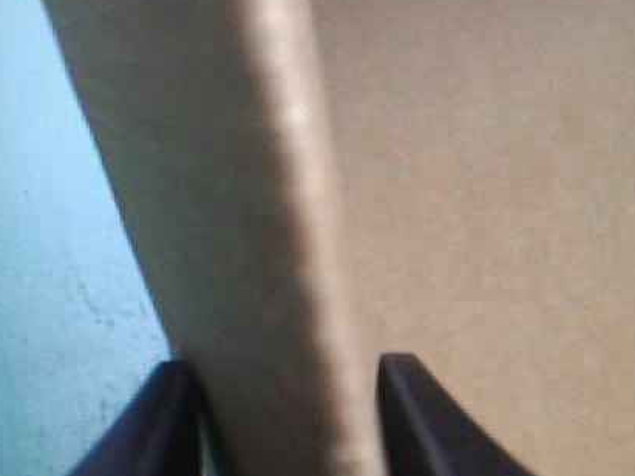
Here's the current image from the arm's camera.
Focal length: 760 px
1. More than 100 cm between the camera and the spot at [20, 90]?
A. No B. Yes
A
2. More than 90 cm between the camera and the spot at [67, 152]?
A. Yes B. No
B
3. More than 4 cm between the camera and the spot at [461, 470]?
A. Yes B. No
A
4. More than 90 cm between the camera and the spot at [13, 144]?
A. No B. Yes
A
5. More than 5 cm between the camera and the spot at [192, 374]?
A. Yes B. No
A
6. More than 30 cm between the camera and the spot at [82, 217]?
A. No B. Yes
B
